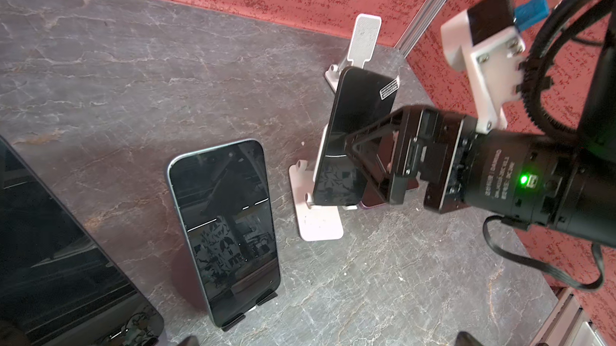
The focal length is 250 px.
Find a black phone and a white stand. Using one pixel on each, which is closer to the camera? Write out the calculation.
Black phone: at (218, 178), depth: about 18.1 cm
White stand: at (318, 219), depth: about 35.2 cm
Compare the depths: 18.1 < 35.2
Closer to the camera: black phone
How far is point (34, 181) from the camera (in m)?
0.12
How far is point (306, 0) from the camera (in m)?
0.54
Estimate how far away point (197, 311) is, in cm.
24.8
